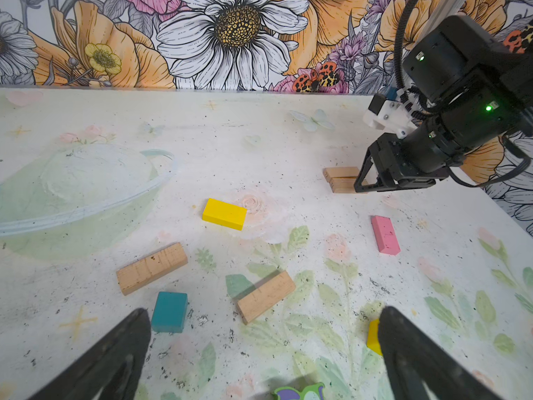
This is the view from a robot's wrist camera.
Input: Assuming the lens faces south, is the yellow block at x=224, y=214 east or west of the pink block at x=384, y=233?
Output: East
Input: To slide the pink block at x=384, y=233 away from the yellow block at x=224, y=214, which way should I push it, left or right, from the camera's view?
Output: Right
